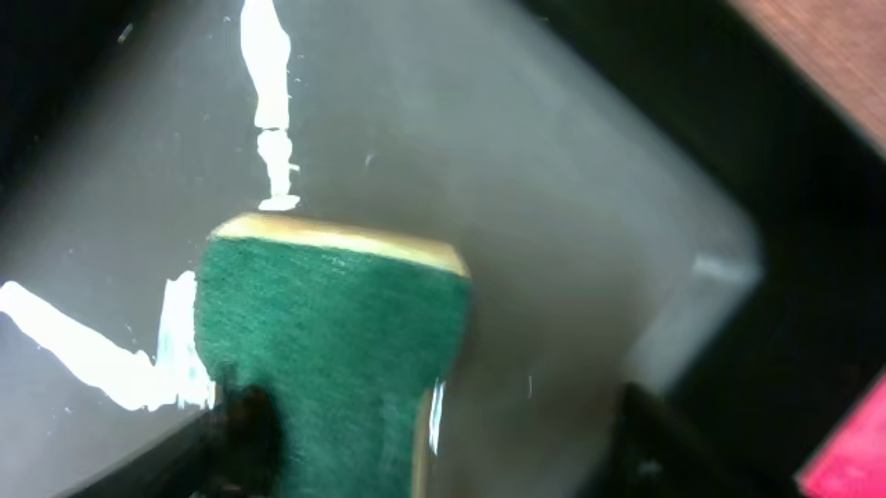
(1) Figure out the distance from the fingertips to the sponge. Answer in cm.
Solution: 3.2 cm
